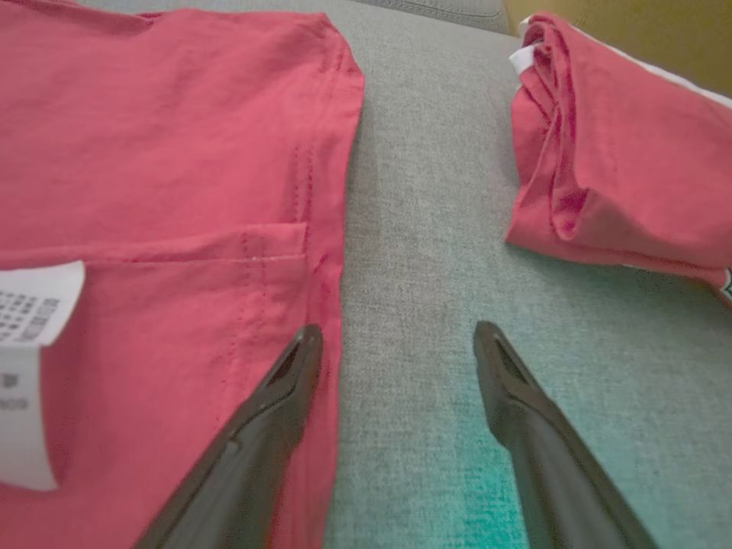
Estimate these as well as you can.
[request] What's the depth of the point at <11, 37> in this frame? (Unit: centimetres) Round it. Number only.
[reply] 16
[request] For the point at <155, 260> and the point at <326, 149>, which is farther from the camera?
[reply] point at <326, 149>
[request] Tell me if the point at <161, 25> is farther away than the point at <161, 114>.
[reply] Yes
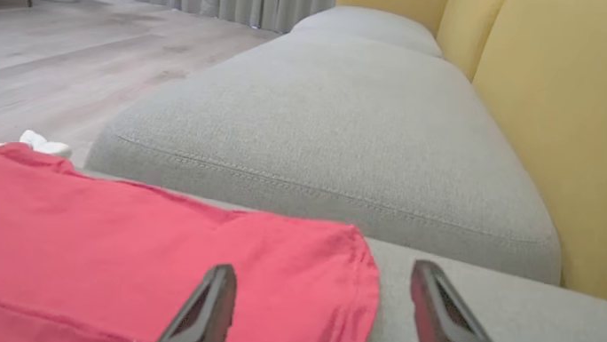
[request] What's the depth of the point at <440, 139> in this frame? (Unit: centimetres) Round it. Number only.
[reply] 59
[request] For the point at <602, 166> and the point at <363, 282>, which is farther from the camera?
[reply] point at <602, 166>
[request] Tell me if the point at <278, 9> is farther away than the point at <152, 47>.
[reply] Yes
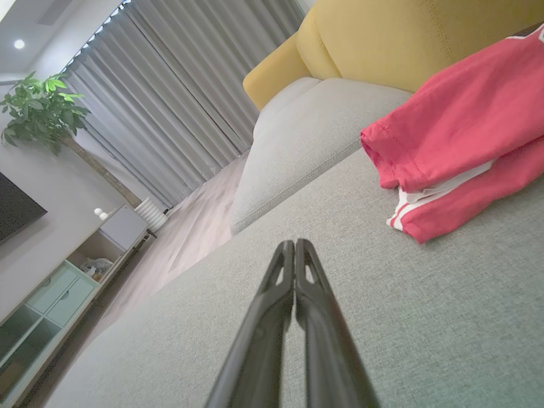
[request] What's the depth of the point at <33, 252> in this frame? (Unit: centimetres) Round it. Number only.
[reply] 234
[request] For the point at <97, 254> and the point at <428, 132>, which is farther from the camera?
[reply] point at <97, 254>
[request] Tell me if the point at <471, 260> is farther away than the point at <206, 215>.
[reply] No
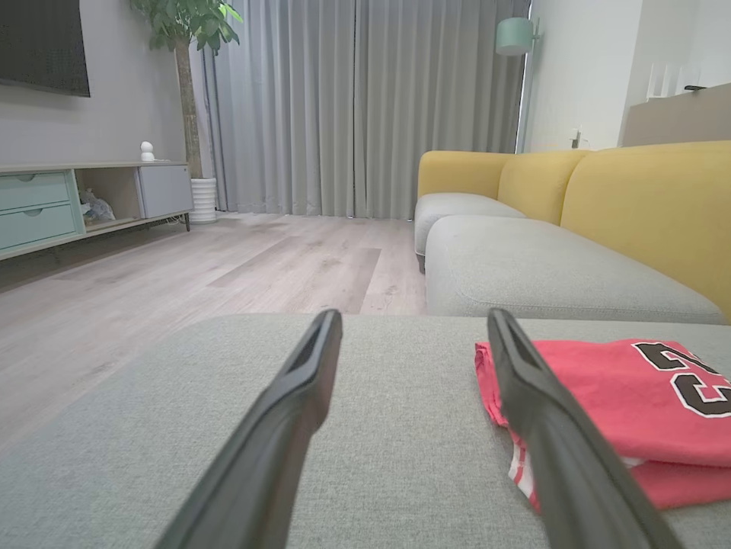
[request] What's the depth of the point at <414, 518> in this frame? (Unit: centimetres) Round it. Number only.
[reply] 21
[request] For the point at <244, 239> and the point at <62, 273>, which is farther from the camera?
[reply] point at <244, 239>
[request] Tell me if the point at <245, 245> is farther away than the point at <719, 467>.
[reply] Yes
